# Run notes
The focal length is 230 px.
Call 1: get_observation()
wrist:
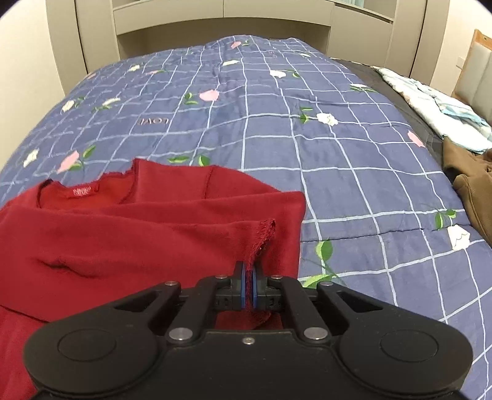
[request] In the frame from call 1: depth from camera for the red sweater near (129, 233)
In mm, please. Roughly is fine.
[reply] 188 mm
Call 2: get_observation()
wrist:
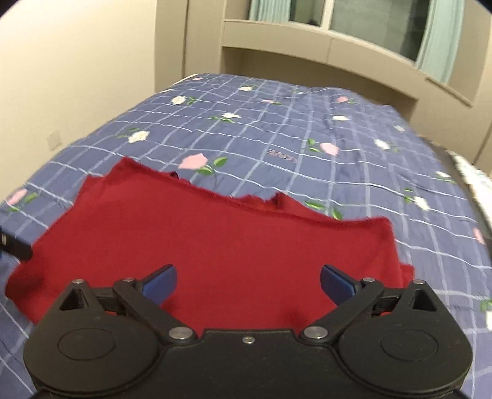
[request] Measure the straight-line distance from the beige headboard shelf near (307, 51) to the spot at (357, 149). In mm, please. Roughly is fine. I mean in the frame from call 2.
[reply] 1094 mm
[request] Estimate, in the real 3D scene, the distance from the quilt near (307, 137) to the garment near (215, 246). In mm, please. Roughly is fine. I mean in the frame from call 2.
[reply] 386 mm
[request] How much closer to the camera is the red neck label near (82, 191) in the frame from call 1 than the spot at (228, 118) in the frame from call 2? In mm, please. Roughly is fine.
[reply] 284 mm
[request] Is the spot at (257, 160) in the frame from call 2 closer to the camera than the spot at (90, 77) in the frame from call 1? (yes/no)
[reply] Yes
